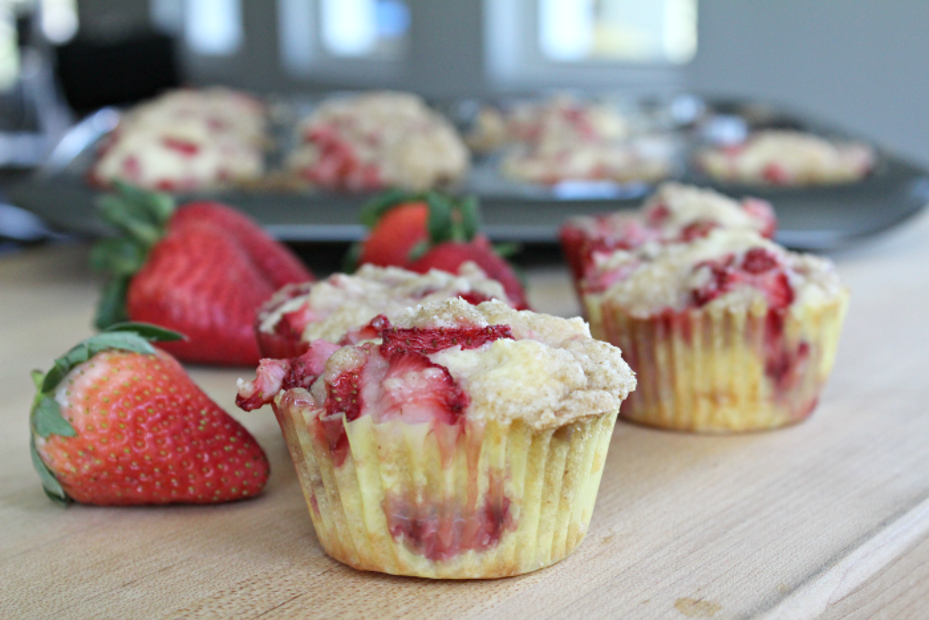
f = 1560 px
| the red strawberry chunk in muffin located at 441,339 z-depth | 0.31 meters. |
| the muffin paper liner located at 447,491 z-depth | 0.31 meters. |
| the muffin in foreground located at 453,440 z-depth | 0.30 meters. |
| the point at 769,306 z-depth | 0.39 meters. |
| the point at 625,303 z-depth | 0.40 meters. |
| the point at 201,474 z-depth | 0.34 meters. |
